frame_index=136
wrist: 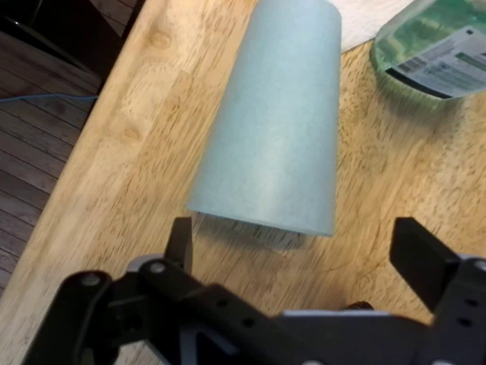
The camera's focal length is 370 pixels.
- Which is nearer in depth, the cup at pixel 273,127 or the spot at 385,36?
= cup at pixel 273,127
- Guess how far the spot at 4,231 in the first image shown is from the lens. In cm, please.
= 115.9
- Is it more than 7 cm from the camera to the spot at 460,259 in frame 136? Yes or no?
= yes
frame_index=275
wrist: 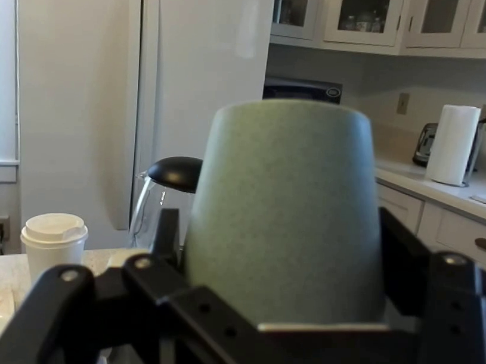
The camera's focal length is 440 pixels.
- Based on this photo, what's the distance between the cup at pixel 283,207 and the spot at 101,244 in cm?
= 154.3
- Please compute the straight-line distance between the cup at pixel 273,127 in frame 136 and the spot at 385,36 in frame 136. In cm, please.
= 10.8
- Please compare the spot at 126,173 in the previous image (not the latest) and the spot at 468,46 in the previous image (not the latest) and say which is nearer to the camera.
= spot at 468,46 in the previous image (not the latest)
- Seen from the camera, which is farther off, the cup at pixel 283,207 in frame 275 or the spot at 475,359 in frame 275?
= cup at pixel 283,207 in frame 275
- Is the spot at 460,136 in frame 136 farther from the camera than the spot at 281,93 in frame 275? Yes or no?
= no
